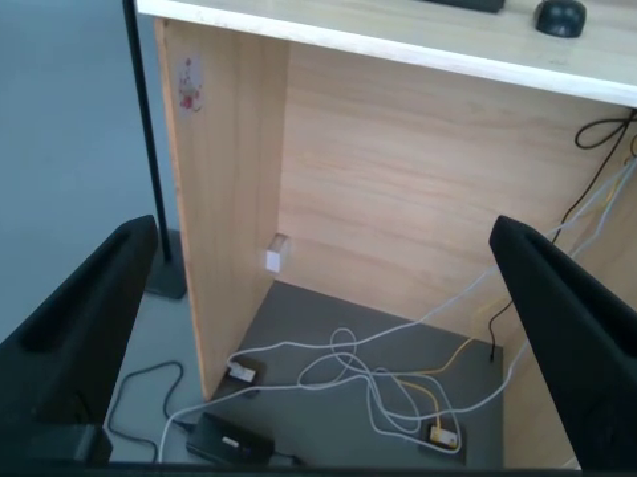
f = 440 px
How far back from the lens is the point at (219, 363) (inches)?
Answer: Approximately 46.2 in.
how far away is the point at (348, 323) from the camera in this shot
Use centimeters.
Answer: Its depth is about 141.4 cm.
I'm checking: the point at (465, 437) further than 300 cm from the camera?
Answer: No.
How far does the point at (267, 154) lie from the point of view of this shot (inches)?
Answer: Depth: 41.5 in.
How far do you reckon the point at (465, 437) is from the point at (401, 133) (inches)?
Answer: Straight line: 32.8 in.
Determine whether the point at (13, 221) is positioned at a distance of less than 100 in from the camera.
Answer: Yes.
